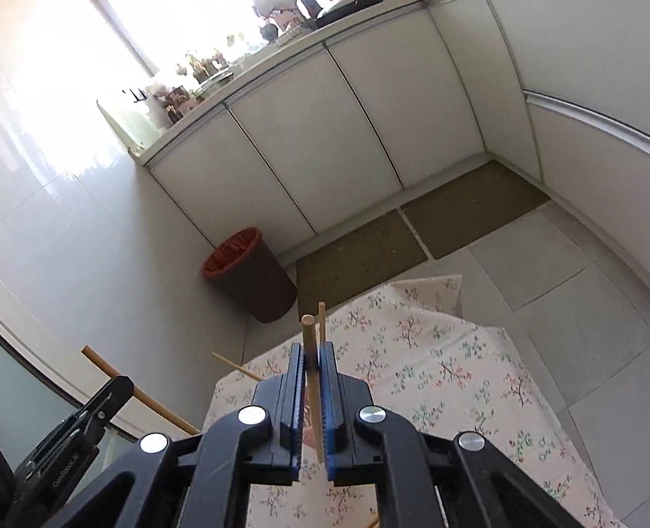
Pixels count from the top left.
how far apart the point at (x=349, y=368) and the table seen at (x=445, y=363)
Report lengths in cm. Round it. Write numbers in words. Seventeen centimetres.
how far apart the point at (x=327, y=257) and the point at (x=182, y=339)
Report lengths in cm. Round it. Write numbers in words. Sixty-seven centimetres.
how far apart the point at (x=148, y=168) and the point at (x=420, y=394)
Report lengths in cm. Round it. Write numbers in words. One hundred eighteen centimetres.
